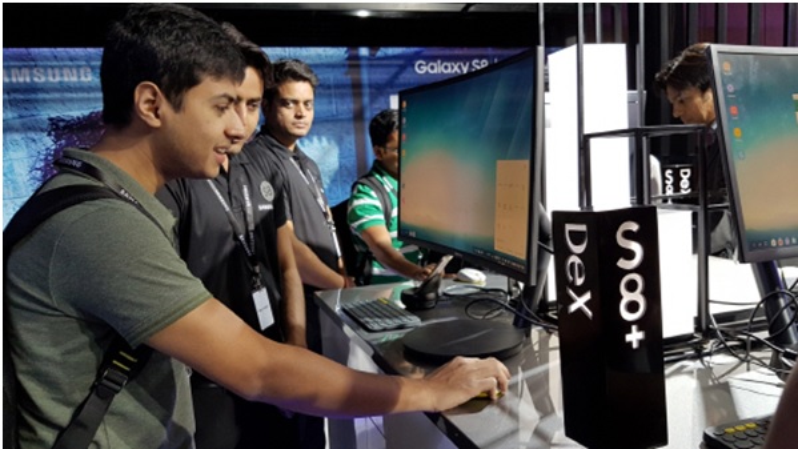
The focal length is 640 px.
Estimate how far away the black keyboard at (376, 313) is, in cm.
145.4
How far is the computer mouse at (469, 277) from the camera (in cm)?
185.2
